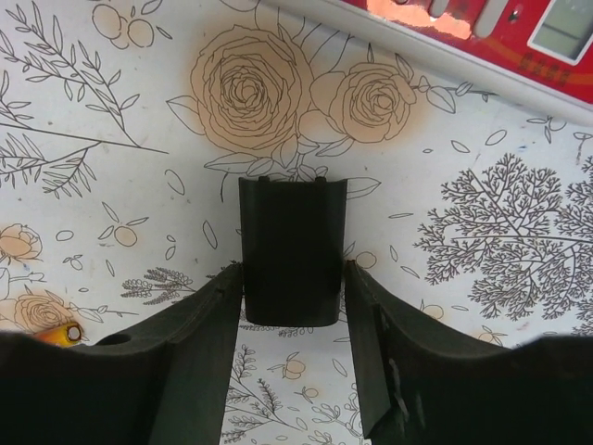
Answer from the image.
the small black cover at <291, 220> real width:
39 mm
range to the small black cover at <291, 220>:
133 mm
